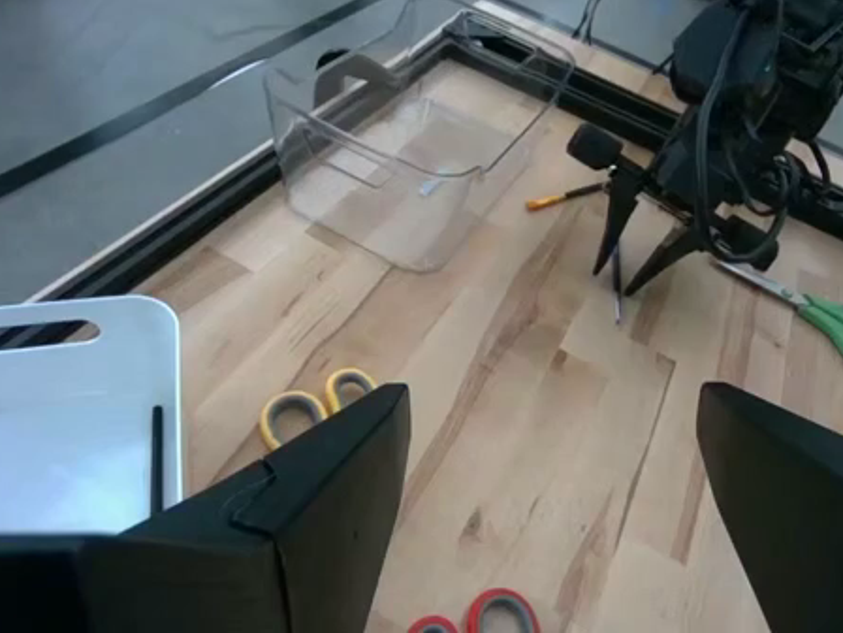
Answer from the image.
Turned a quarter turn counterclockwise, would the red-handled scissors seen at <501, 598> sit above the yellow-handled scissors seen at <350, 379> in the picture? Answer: yes
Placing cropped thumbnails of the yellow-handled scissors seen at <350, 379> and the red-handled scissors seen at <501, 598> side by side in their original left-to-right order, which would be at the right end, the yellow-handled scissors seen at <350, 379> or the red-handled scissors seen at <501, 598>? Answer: the red-handled scissors
